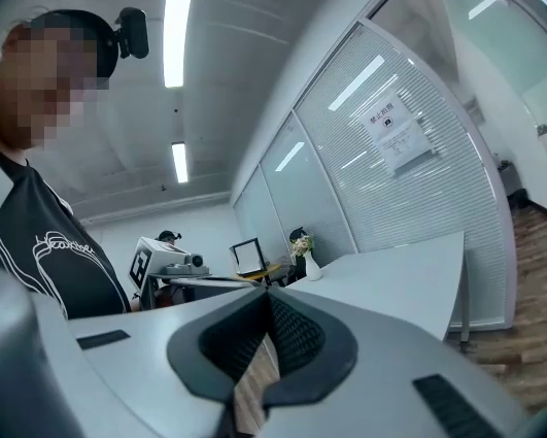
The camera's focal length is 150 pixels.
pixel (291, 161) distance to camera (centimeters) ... 185.3
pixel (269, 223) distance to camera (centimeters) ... 270.6
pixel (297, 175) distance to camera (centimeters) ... 182.2
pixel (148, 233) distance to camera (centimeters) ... 348.9
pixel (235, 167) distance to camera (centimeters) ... 356.8
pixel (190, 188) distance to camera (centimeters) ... 411.8
